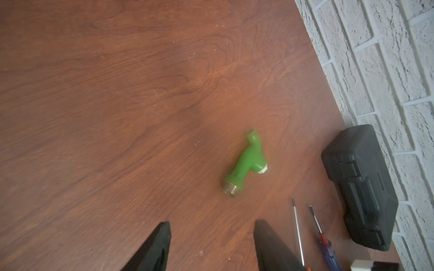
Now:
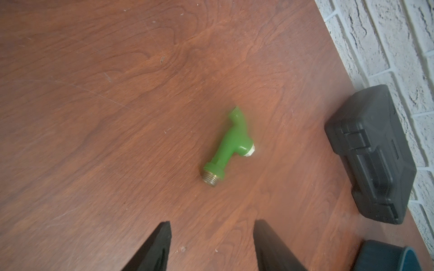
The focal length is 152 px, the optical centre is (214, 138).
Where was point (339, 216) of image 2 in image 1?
[333, 240]
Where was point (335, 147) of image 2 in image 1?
[330, 174]
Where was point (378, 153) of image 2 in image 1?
[367, 183]
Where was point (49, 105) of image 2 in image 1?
[110, 111]
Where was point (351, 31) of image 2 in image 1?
[343, 77]
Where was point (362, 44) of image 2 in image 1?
[352, 89]
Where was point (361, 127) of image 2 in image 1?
[353, 158]
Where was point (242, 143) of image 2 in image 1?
[257, 161]
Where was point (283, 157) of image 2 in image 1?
[287, 178]
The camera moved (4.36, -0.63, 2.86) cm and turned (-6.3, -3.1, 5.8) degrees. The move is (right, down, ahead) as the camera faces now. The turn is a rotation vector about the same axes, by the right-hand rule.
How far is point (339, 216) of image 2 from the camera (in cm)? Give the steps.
Match in image 1: (333, 240)
Lens distortion: small, but non-square pixels can throw off triangulation
Estimated depth ≈ 32.4 cm
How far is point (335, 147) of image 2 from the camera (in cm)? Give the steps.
Match in image 1: (330, 174)
Lens distortion: small
With the camera's turn undone = (330, 174) rotated by (6.3, 3.1, -5.8) degrees = (344, 145)
Shift in x = 344 − 335 = 9 px, too small to triangulate
Estimated depth ≈ 32.8 cm
